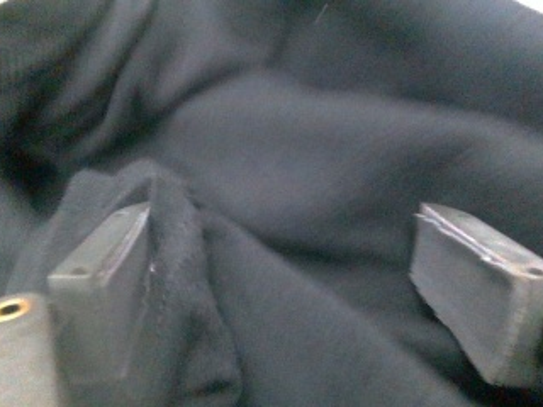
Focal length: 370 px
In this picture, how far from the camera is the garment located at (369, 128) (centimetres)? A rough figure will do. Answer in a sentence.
The garment located at (369, 128) has a depth from the camera of 10 centimetres.

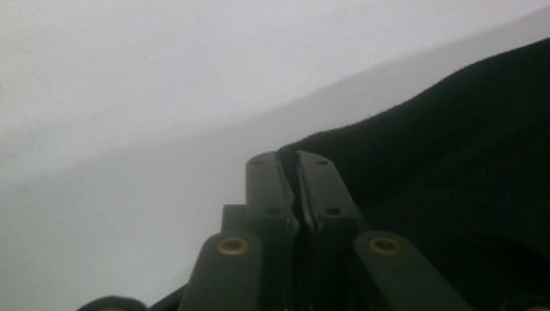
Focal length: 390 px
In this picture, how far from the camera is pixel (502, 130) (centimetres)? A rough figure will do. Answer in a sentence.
Pixel (502, 130) has a depth from the camera of 20 centimetres.

